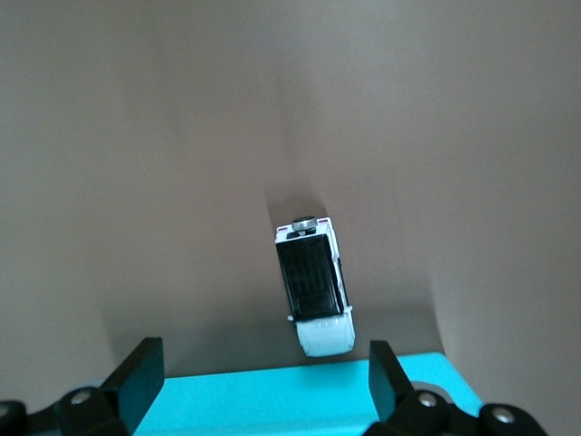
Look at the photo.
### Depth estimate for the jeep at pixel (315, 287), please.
~29.0 centimetres.

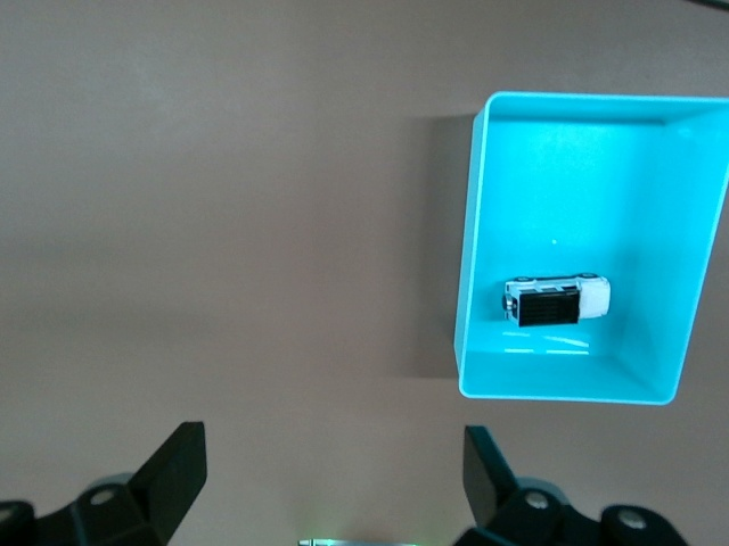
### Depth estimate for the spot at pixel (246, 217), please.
~55.1 centimetres.

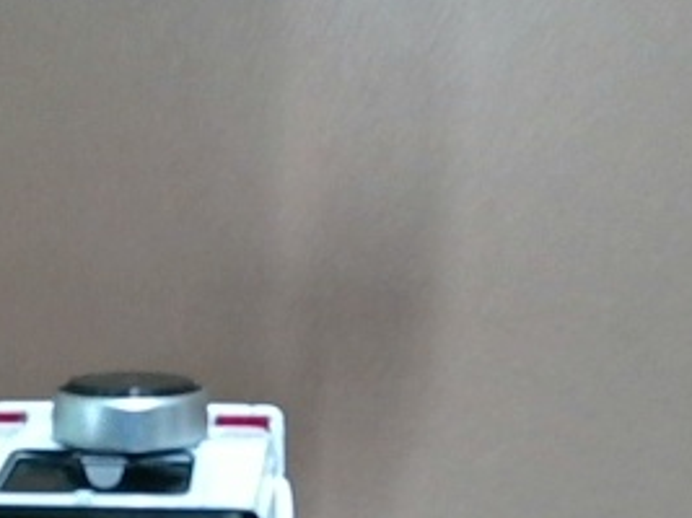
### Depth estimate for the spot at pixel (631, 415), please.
~19.0 centimetres.

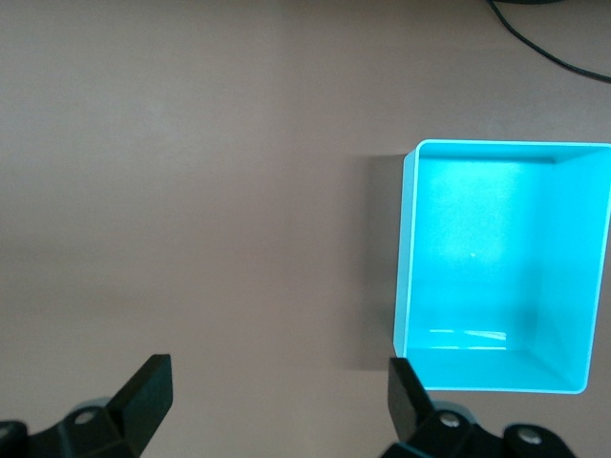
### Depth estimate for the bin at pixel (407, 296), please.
~46.6 centimetres.

